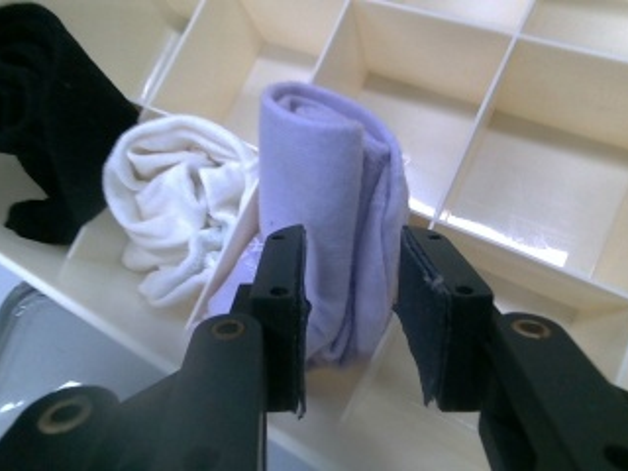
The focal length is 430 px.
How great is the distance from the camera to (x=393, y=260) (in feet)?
0.330

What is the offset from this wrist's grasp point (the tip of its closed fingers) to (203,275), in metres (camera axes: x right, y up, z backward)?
(-0.046, -0.007, -0.029)

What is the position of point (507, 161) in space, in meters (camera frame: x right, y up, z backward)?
(0.077, 0.029, -0.169)

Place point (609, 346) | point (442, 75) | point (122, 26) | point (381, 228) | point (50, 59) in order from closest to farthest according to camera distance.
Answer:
point (381, 228) → point (609, 346) → point (50, 59) → point (442, 75) → point (122, 26)

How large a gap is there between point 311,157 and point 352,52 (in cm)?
9.8

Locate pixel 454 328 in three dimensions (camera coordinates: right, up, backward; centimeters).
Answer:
(2.4, -1.6, -7.3)

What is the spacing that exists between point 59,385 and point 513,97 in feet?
0.775

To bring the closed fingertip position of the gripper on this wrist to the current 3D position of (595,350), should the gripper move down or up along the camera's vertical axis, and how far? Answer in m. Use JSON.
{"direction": "down", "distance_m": 0.028}

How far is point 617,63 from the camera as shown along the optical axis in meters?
0.122

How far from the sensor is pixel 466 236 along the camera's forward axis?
127mm

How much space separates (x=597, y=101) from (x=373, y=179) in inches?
3.87

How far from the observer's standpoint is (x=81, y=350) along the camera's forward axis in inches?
7.99

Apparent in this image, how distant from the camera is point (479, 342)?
0.241ft

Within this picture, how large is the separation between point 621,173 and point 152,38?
220 mm

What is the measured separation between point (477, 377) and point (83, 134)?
0.453 ft

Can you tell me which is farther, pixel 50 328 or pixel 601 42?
pixel 50 328

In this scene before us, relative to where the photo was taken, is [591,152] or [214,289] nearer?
[214,289]

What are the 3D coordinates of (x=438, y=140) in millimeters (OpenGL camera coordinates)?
(52, 40, -177)

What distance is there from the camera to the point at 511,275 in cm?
15.0

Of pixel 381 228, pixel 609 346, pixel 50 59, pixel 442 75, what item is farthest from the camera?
pixel 442 75

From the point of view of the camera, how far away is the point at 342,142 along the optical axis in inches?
3.27

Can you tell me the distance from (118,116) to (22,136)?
30mm

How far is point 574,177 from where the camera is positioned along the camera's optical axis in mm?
162

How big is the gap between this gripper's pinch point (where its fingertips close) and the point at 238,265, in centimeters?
4.5

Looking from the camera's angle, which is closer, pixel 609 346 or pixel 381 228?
pixel 381 228

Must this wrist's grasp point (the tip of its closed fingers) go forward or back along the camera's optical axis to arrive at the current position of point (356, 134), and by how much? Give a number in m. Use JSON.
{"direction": "back", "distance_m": 0.030}

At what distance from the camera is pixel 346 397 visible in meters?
0.121
